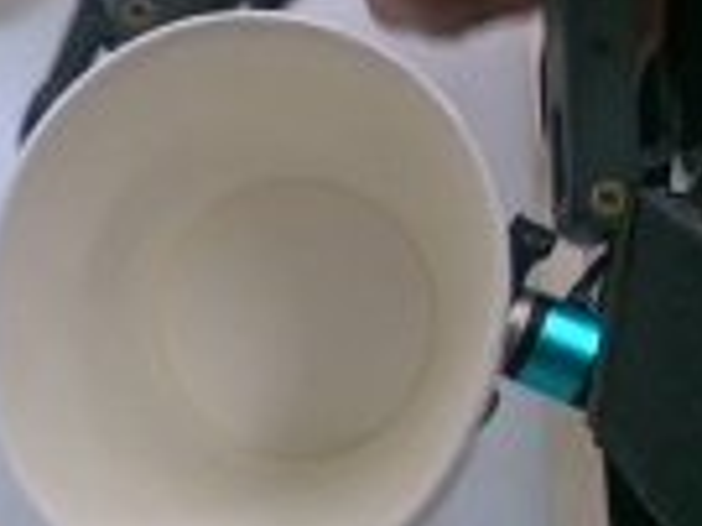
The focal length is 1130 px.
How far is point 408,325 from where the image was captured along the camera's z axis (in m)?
0.174

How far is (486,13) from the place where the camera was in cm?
24.6

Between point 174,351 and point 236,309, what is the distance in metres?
0.012

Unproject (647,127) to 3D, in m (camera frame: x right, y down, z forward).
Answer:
(0.045, -0.021, 0.193)

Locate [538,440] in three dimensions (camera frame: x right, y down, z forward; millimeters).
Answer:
(42, 42, 284)

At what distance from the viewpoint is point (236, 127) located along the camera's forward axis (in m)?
0.162

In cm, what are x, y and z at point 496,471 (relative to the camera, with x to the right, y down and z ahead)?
(3.2, 4.8, 27.6)

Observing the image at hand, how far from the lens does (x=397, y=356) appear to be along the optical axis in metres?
0.175

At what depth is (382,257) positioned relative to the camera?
172 millimetres

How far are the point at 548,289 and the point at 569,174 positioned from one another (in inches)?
0.70

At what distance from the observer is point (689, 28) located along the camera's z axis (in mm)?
189

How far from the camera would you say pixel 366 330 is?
6.87 inches

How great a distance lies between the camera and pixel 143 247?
169mm

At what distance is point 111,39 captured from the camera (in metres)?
0.192
